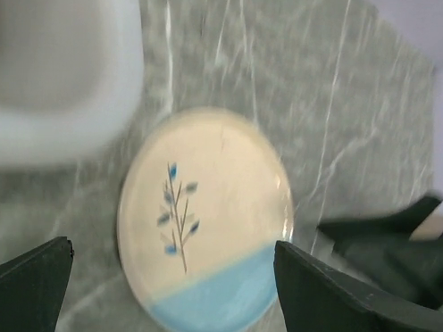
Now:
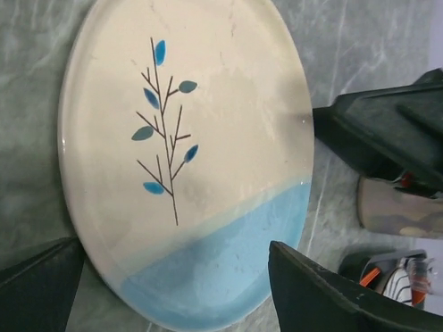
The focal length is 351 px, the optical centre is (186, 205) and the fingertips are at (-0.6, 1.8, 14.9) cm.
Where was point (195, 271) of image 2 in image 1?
[200, 300]
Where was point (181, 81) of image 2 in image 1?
[187, 183]
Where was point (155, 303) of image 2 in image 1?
[175, 320]
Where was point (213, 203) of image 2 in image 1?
[211, 258]
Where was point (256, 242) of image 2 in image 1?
[244, 283]
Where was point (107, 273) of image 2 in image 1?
[142, 301]
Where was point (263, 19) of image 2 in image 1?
[244, 135]
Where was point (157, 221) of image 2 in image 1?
[173, 269]
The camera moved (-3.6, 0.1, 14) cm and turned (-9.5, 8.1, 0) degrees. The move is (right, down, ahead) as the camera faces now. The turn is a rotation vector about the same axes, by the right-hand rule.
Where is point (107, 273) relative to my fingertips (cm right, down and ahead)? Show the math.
Same point in image 1: (142, 301)
Lens distortion: small
Without the rotation = (142, 301) rotated by (9.5, -8.1, 0) degrees = (92, 242)
Shift in y = 242 − 273 = -31 px
Pixels from centre = 242 − 205 = 37 px
Depth = (focal length × move down − pixels from centre × move ahead) ÷ shift = (351 × 0.1 − 37 × 14) ÷ (-31) = (35.1 − 518) ÷ (-31) = -482.9 ÷ (-31) = 15.6 cm
Right of the camera = (x − centre x) × depth ÷ focal length = (107 − 186) × 15.6 ÷ 351 = -3.5 cm
Down from the camera = (y − centre y) × depth ÷ focal length = (273 − 205) × 15.6 ÷ 351 = 3.0 cm
From the fingertips = (right, down, depth) − fingertips = (-3.5, 3.0, 15.6) − (-0.6, 1.8, 14.9) = (-2.9, 1.2, 0.7) cm
Between the fingers? maybe
